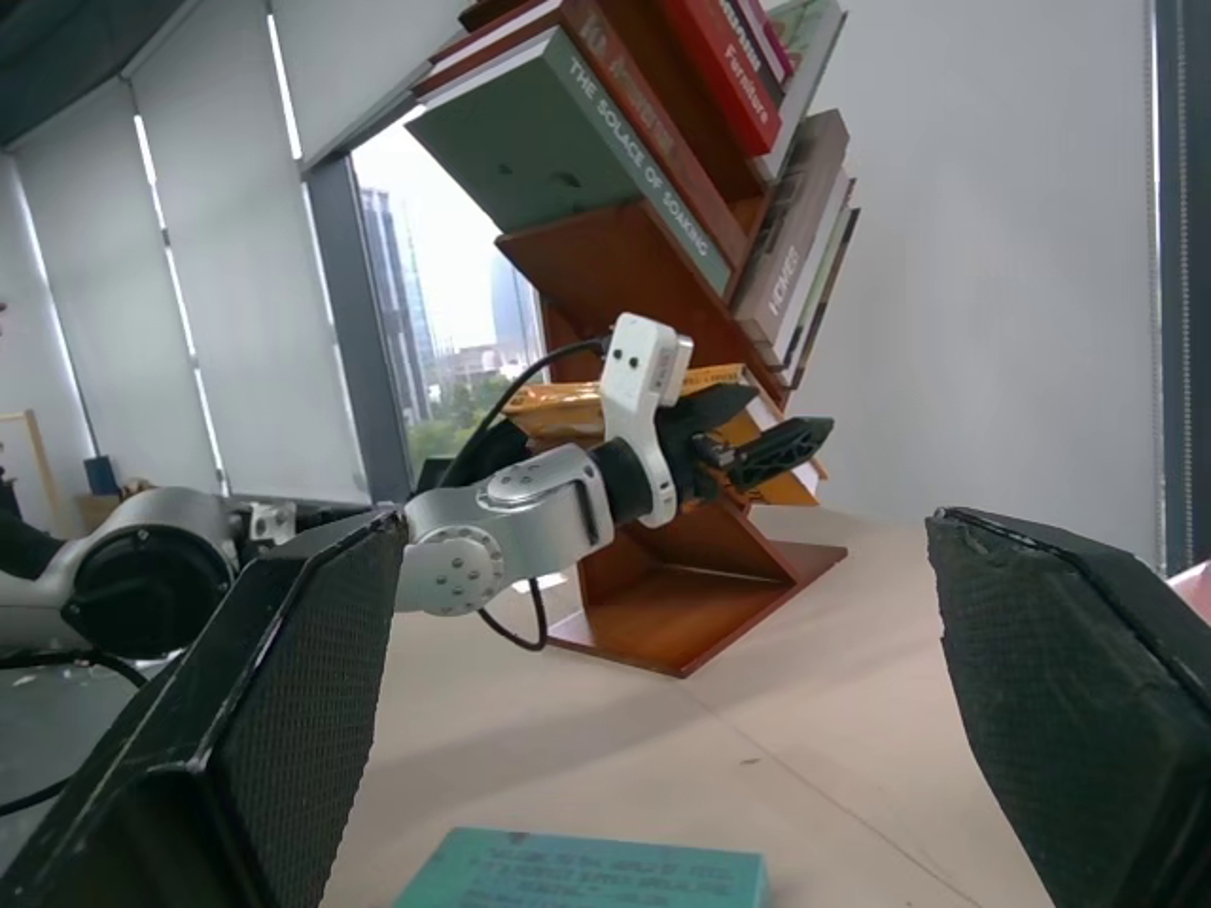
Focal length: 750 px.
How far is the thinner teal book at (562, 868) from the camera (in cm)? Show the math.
Real span ≈ 14.4 cm
Opposite edges: (424, 868), (763, 868)
Apparent span = 763 - 424 = 339 px
Distance from the camera = focal length × real span / apparent span = 750 × 14.4 / 339 = 31.9 cm
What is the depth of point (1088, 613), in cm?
6.8
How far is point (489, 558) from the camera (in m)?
0.362
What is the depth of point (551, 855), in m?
0.321
